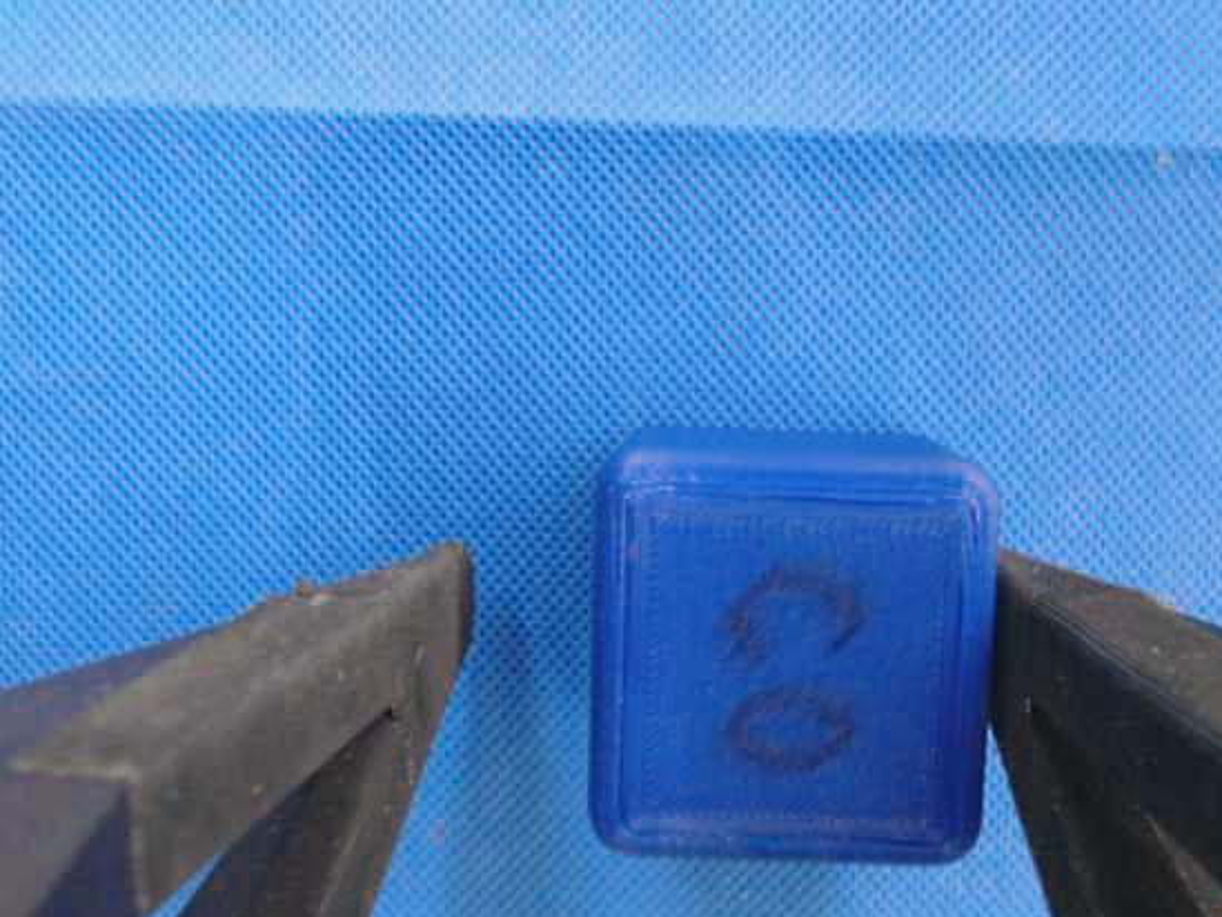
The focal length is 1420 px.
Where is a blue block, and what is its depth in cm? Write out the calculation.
Position in the image: (791, 646)
Opposite edges: (592, 638), (988, 653)
Size in the image = √((988 − 592)² + (653 − 638)²) = 396 px
Real size ≈ 4.0 cm
Depth = focal length × real size / size in the image = 1420 × 4.0 / 396 = 14.3 cm
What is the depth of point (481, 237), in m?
0.176
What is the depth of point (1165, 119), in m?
0.173
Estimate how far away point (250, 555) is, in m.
0.182
